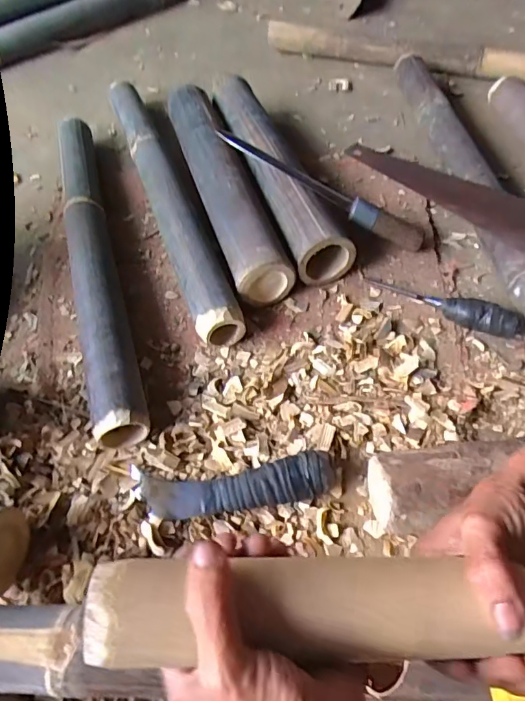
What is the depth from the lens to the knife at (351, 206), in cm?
69.1
